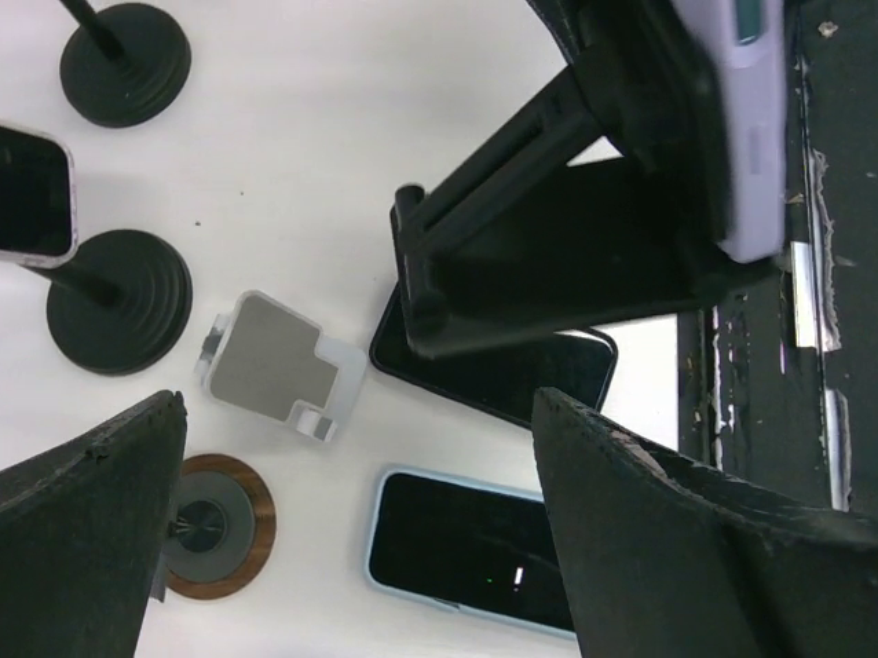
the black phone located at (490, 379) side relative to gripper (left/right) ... Right.
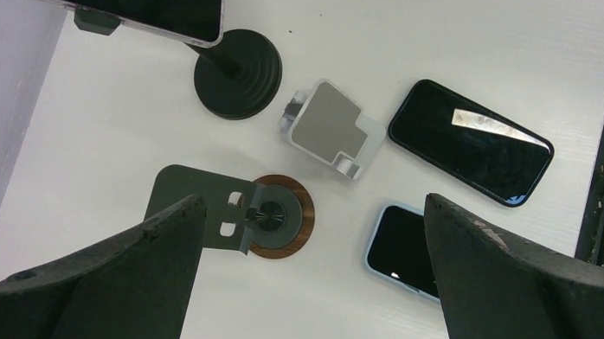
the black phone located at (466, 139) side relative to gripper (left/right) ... Right.
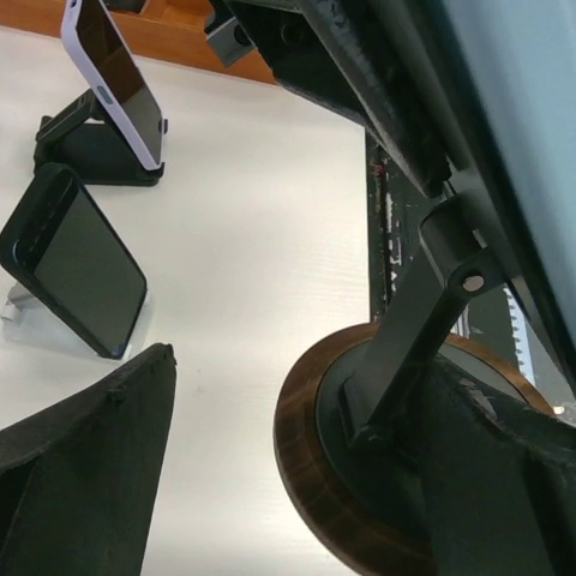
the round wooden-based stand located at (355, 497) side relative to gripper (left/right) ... Right.
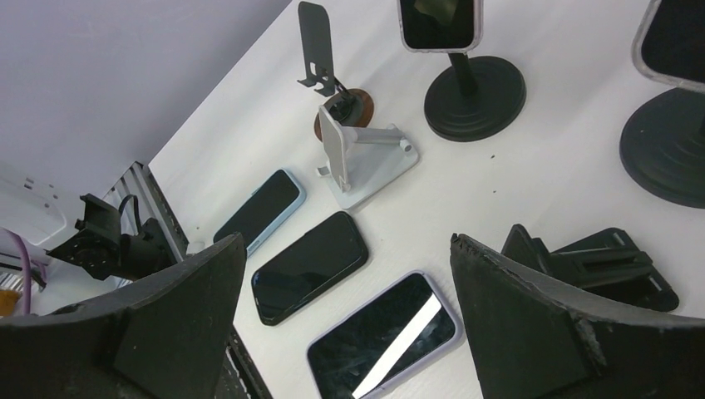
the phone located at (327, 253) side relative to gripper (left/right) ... Left.
